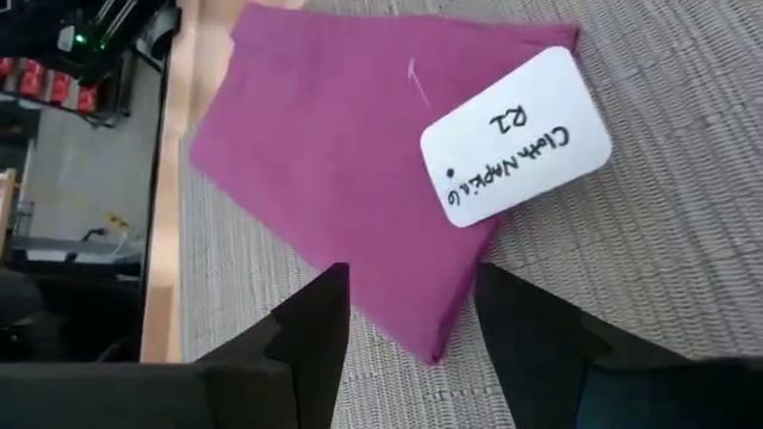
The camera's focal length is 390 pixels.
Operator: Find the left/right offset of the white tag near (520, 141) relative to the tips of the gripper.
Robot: right by 2.9 centimetres
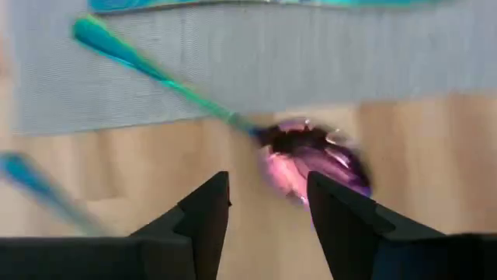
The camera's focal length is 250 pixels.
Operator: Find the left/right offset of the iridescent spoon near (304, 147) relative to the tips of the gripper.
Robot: right by 2.3 centimetres
